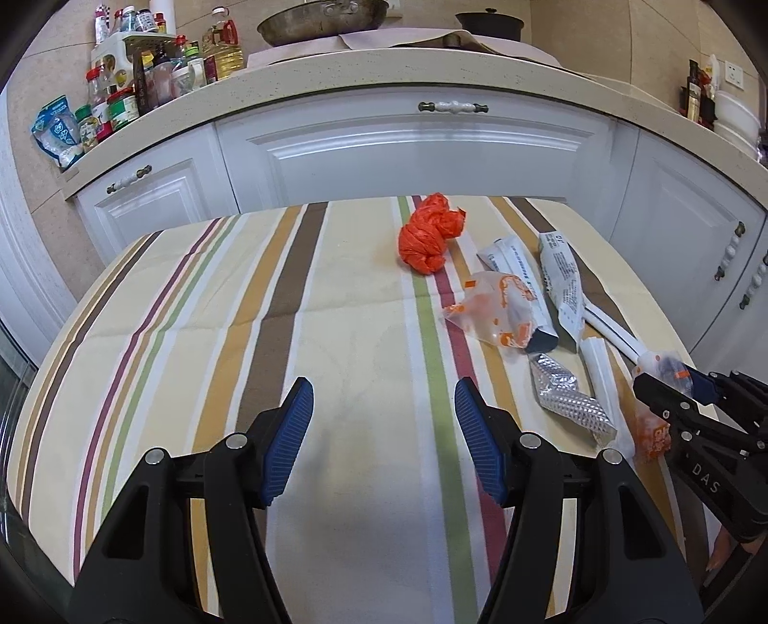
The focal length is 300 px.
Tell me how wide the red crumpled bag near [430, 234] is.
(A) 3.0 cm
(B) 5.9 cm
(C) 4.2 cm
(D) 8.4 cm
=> (C) 4.2 cm
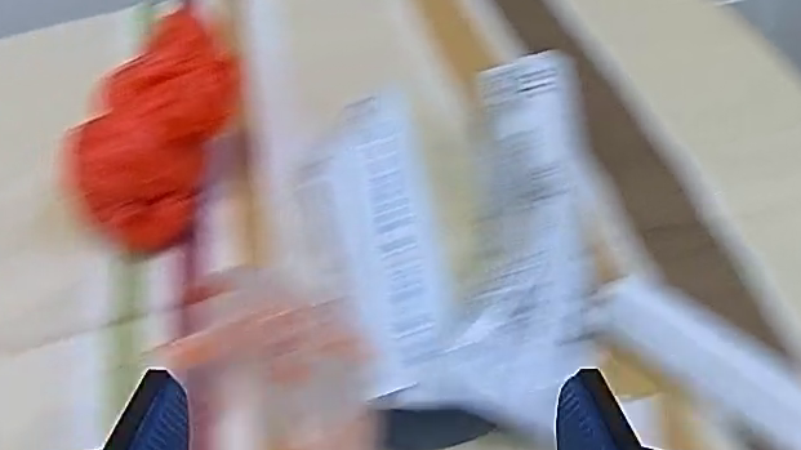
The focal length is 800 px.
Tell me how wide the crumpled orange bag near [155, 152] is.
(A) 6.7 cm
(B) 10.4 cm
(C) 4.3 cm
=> (C) 4.3 cm
